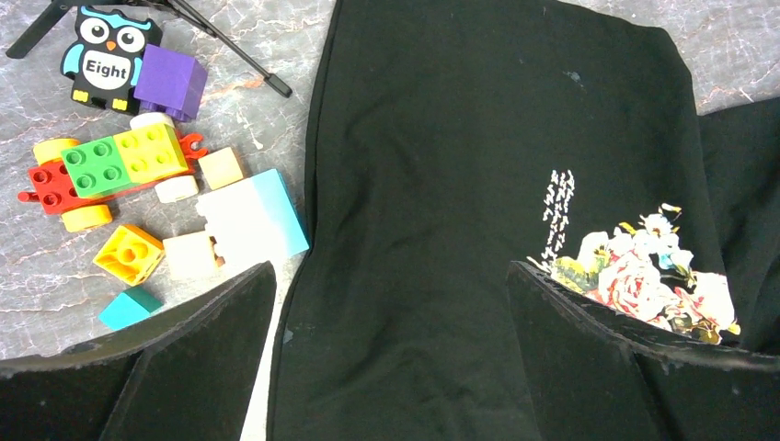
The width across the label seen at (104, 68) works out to three centimetres.
